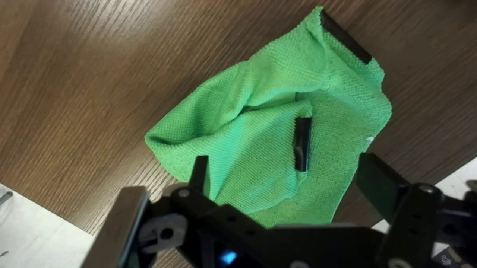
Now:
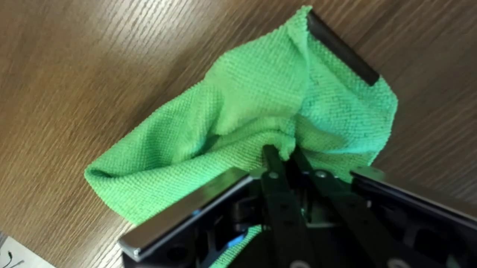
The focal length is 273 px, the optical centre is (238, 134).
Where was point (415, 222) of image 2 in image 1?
on the gripper
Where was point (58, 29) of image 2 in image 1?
[100, 25]
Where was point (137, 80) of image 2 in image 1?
[167, 67]
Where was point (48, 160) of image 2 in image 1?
[84, 137]
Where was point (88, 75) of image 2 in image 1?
[125, 63]
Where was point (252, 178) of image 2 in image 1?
moved
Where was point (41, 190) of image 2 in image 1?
[77, 163]
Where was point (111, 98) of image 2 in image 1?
[145, 82]
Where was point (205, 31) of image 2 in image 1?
[225, 27]
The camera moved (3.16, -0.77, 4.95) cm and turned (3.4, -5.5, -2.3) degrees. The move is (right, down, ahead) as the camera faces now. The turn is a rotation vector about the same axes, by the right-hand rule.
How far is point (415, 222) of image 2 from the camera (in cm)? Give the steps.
Same point in image 1: it moves with the camera, so can't triangulate
Depth: about 10.1 cm
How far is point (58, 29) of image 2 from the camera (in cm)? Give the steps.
Same point in image 1: (100, 25)
Lens distortion: small
Corrected for the turn = (100, 25) rotated by (-3.4, 5.5, 2.3) degrees = (138, 43)
Shift in x = 138 - 58 = 80 px
Pixels from centre = 138 - 238 = -100 px
Depth = (focal length * move right - pixels from centre * move ahead) / shift = (273 * 3.16 - (-100) * 4.95) / 80 = (862.68 - (-495)) / 80 = 1357.68 / 80 = 17.0 cm
